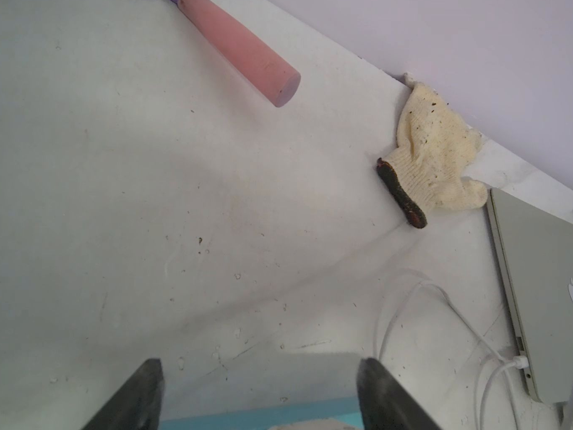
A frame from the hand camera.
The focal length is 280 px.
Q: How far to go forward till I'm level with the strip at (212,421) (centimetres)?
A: About 2.3 cm.
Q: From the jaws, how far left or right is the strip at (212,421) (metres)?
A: Left: 0.027 m.
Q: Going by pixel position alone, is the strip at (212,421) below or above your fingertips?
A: Below.
